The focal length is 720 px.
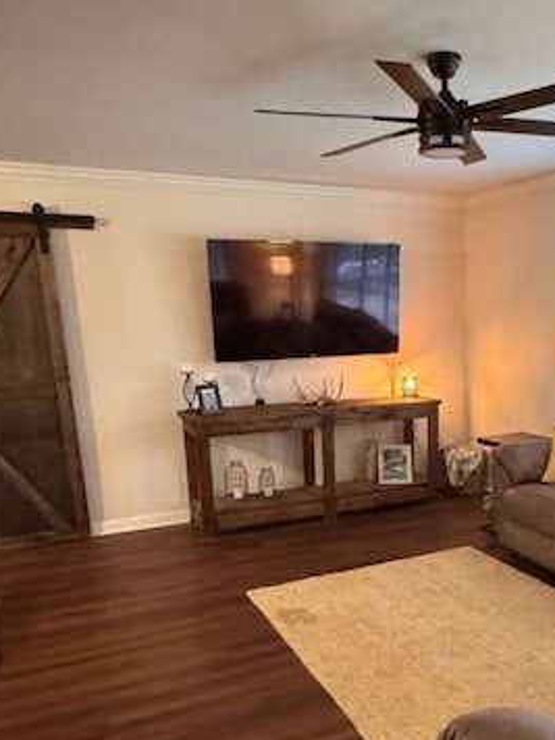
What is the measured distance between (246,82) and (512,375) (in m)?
3.31

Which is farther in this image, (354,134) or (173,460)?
(173,460)

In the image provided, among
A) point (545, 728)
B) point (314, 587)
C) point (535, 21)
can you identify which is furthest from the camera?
point (314, 587)

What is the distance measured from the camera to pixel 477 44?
2795 millimetres

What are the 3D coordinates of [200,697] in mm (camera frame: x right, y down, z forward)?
(-298, 1329, 2821)

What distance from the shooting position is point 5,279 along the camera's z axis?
16.5 feet

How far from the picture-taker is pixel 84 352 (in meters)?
5.24

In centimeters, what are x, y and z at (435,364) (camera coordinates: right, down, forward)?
(139, -1, 611)

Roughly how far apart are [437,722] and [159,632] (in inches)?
61.5

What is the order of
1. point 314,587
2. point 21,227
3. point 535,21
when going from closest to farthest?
point 535,21, point 314,587, point 21,227

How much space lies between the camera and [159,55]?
9.89 feet

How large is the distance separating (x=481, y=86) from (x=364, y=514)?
122 inches

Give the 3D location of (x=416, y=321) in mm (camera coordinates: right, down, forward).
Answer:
(1205, -367, 6037)

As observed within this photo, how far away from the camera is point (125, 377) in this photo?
210 inches

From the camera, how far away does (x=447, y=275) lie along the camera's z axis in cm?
613

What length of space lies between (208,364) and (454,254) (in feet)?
7.51

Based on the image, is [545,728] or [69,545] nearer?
[545,728]

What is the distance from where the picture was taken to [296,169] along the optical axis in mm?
5063

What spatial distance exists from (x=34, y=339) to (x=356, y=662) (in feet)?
10.4

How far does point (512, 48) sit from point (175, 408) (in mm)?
3429

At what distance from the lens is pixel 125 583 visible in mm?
4233

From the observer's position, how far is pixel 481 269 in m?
5.97

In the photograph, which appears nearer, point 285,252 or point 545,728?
point 545,728
